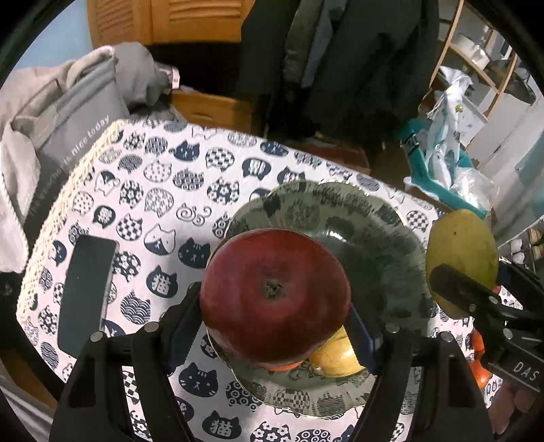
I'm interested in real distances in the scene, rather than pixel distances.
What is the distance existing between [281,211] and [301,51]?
0.368 meters

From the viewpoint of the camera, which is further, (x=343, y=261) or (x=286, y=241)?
(x=343, y=261)

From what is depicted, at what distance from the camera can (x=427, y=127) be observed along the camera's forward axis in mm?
440

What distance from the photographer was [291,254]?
8.1cm

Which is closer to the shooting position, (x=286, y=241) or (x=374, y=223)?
(x=286, y=241)

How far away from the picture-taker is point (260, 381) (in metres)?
0.169

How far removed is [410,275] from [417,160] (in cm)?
35.1

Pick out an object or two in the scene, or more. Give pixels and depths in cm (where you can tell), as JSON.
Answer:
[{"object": "yellow fruit", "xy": [335, 358], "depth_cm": 14.0}, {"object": "big red apple", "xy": [276, 295], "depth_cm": 7.3}, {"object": "cat-print cloth", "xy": [159, 190], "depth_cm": 24.3}, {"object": "pear", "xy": [460, 258]}, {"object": "dark phone", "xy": [87, 288]}, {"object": "grey-green patterned plate", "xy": [367, 245], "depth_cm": 24.9}]

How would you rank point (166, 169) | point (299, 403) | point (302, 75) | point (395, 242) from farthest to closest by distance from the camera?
point (302, 75), point (166, 169), point (395, 242), point (299, 403)

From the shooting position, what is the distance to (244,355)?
0.074 meters

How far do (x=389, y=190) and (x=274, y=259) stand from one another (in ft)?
0.927

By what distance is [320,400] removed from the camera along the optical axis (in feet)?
0.547

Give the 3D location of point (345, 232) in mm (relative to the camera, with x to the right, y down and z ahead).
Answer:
(97, 3, 257)

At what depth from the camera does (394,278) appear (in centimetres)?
22.7

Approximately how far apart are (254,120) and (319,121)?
0.299 m

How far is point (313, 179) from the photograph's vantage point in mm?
271

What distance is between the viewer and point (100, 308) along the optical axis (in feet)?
0.539

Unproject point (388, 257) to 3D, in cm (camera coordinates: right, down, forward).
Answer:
(15.0, 3.6, 23.5)
